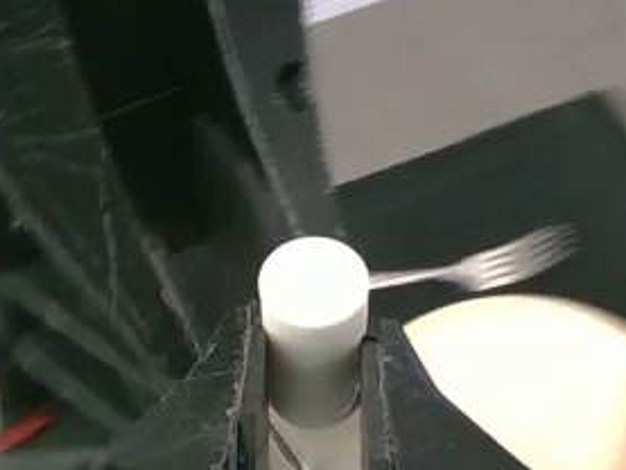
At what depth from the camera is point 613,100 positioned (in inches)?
23.91

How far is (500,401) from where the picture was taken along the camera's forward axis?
48.4cm

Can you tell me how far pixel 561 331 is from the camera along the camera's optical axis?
50.0cm

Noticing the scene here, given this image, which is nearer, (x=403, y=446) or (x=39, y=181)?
(x=403, y=446)

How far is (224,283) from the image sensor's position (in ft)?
0.560

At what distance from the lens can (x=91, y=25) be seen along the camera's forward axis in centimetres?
15.1

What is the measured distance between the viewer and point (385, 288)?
0.544 meters

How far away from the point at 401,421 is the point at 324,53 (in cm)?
61.2

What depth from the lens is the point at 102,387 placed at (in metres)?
0.157

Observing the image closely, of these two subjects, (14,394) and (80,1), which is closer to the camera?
(80,1)

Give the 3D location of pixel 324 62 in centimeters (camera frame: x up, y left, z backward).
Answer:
(13.3, -0.9, -68.2)

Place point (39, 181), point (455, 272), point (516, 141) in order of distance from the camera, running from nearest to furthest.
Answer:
point (39, 181), point (455, 272), point (516, 141)

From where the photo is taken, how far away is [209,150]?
16.5 cm

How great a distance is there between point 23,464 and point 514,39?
669mm

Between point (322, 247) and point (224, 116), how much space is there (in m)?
0.042

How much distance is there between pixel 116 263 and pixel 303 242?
0.034m

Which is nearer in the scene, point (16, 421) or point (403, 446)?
point (403, 446)

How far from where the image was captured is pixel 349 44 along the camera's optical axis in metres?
0.690

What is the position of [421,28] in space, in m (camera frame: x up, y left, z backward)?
(0.161, -0.085, -0.688)

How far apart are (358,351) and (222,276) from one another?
0.048 m

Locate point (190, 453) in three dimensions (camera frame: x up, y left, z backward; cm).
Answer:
(-2.1, 1.2, -8.8)

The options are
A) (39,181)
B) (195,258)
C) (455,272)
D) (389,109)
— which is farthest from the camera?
(389,109)

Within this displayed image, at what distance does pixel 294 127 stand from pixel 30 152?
0.148 feet
